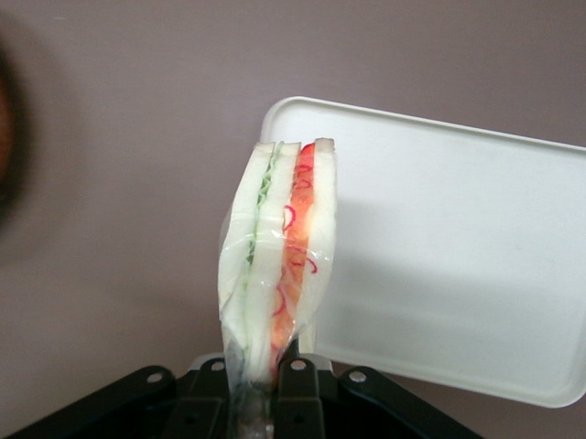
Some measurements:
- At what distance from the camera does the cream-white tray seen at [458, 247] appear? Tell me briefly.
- Roughly 366 mm.
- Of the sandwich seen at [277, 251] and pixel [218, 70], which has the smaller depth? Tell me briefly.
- The sandwich seen at [277, 251] is nearer the lens.
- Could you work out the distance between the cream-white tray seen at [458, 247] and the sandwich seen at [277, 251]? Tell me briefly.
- Just about 274 mm.
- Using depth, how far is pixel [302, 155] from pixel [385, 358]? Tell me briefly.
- About 277 mm apart.
